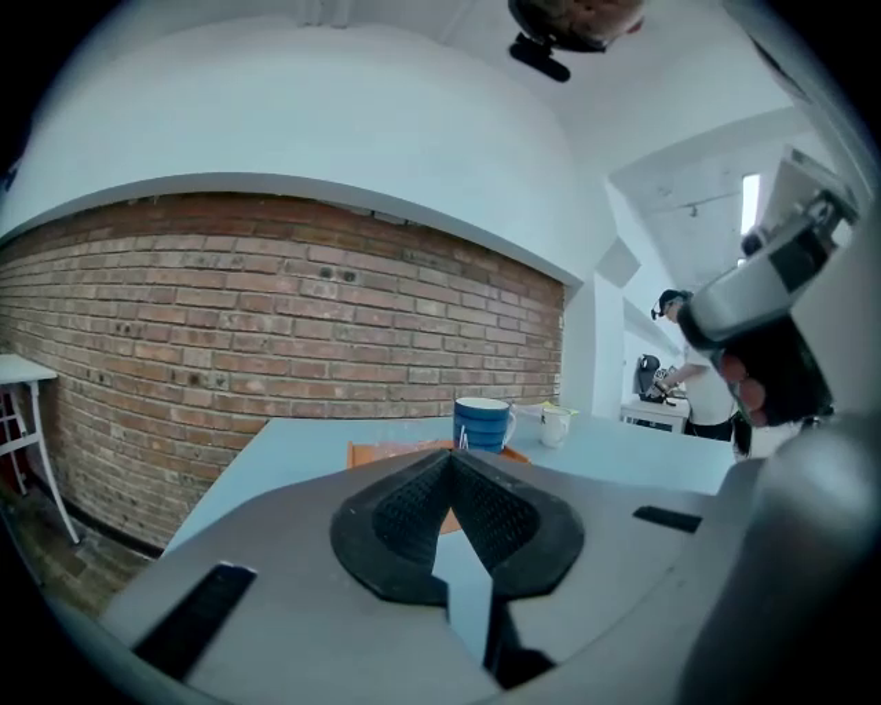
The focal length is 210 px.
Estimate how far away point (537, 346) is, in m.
0.94
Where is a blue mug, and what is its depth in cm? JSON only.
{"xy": [481, 422], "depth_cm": 24.3}
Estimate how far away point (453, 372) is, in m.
0.74
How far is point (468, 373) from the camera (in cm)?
76.9
